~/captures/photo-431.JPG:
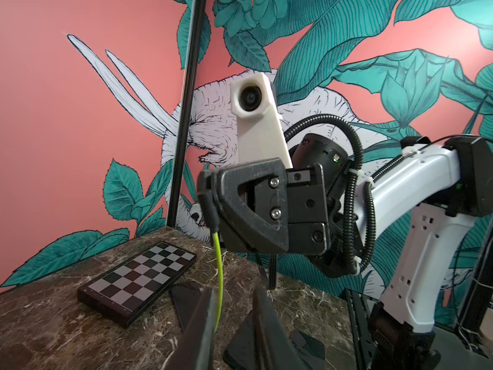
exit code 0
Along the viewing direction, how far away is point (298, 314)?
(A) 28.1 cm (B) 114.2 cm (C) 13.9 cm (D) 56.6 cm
(D)
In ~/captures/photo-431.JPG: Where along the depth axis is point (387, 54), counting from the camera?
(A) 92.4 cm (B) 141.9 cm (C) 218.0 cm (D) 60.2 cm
(D)
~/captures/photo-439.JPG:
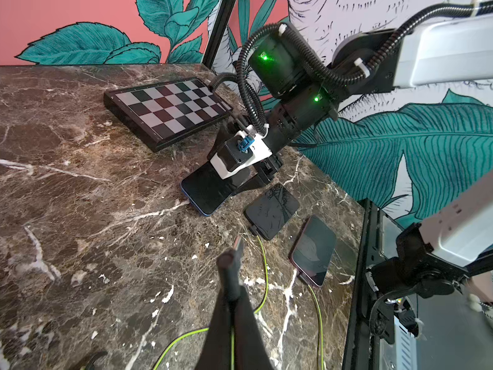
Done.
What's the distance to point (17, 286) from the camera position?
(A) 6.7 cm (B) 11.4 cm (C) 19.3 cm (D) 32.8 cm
(C)
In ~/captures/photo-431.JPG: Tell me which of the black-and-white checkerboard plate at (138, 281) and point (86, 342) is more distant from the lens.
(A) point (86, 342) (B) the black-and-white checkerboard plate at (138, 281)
(B)
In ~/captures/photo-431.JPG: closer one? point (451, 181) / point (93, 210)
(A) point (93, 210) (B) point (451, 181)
(B)
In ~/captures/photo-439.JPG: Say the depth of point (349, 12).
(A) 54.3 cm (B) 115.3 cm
(A)
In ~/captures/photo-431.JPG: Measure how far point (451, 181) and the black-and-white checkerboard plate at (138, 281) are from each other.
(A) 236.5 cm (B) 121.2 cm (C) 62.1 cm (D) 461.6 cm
(C)
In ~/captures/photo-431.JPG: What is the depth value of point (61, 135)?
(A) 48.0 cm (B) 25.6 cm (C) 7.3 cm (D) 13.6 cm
(A)
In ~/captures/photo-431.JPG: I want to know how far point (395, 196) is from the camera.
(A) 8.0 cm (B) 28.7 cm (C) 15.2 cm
(B)
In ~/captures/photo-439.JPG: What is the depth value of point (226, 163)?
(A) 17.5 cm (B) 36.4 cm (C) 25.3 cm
(C)
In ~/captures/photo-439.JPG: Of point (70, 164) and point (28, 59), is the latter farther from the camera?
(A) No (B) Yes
(B)
